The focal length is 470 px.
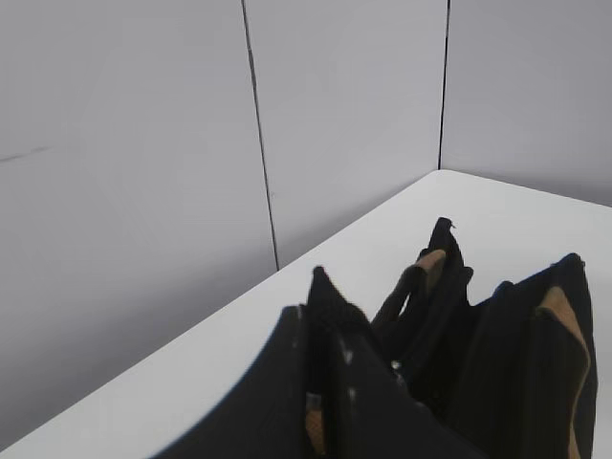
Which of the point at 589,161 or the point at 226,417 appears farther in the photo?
the point at 589,161

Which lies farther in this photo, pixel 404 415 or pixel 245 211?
pixel 245 211

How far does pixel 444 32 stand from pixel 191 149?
19.03 inches

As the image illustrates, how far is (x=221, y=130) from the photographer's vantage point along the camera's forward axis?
1.788 feet

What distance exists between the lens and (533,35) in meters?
0.693

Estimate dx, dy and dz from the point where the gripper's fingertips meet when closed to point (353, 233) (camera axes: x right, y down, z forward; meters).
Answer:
(0.062, -0.007, 0.555)

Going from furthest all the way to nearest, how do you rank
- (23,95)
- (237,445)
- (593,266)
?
(593,266) > (23,95) > (237,445)

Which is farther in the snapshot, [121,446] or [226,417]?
[121,446]

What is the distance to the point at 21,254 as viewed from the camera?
0.443m

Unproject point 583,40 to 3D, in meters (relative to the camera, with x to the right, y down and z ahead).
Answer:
(0.380, -0.243, 0.654)

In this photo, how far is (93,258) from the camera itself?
1.612 feet

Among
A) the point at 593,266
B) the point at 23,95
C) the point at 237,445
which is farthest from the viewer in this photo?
the point at 593,266

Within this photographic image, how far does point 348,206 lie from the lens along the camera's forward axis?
2.453 feet

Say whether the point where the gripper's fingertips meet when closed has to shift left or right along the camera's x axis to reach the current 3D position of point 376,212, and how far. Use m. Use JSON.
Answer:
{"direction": "right", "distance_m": 0.102}

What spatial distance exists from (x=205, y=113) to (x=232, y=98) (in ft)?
0.128

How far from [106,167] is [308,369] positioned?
43.3 cm

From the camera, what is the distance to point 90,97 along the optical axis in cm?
43.8

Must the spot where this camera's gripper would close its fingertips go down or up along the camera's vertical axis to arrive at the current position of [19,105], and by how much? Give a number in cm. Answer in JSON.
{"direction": "up", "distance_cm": 12.7}

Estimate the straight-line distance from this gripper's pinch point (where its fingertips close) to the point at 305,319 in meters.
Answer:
0.016

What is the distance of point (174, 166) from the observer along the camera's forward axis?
0.520 metres

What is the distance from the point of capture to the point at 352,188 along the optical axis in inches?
29.11

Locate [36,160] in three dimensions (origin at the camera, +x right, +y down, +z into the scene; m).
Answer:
(-0.244, -0.050, 0.425)

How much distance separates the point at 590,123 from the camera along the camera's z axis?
69.5 centimetres

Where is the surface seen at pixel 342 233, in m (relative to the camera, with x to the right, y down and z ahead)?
(0.049, 0.025, 0.677)

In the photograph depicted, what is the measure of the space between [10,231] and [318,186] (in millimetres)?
388

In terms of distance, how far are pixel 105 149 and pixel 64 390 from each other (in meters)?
0.263

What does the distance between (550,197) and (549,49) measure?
21.5 centimetres
